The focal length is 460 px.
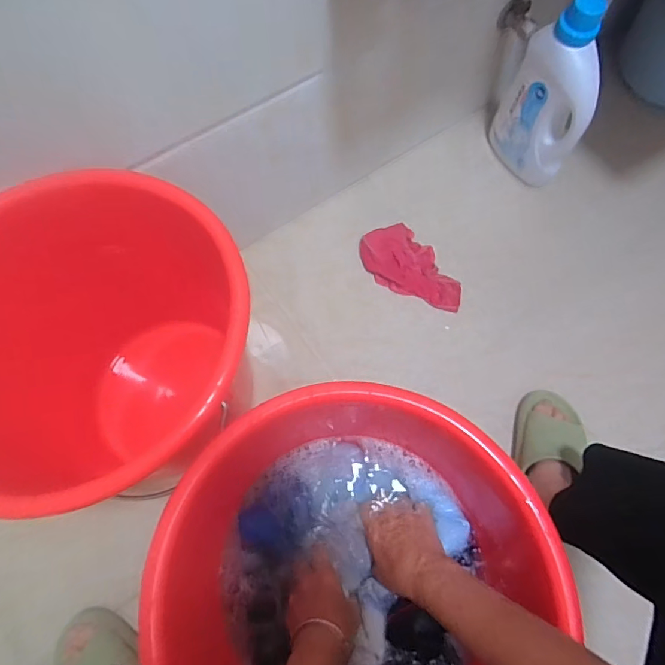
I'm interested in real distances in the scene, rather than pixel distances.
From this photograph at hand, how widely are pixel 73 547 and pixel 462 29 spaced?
3.379 ft

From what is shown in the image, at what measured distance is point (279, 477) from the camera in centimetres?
53.7

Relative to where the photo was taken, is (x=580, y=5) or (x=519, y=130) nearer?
(x=580, y=5)

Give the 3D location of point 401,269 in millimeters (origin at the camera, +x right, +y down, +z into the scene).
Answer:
(129, -116, 847)

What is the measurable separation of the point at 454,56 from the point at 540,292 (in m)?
0.442

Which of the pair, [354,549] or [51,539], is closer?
[354,549]

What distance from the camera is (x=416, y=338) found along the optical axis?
0.812 m

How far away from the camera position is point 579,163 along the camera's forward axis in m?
0.929

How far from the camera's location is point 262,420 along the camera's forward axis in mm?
428

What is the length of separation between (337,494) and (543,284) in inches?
21.85

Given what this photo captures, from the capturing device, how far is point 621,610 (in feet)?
1.721

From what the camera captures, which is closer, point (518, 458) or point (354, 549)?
point (354, 549)

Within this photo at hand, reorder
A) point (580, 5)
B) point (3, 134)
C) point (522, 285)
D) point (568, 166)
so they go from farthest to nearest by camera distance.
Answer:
point (568, 166) > point (522, 285) > point (580, 5) > point (3, 134)

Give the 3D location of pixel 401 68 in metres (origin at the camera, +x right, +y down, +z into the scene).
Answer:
(0.112, -0.423, 0.735)

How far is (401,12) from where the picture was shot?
64.5 cm

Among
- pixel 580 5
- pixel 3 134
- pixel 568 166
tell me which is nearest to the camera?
pixel 3 134

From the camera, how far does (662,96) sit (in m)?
0.995

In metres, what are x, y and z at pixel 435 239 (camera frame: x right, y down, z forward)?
(0.197, -0.177, 0.874)

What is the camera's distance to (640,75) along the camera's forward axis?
39.17 inches

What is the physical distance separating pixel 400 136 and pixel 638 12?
0.581 metres

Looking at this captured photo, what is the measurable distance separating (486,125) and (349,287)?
47.2cm

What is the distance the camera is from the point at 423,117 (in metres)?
0.882

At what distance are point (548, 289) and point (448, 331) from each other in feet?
0.664
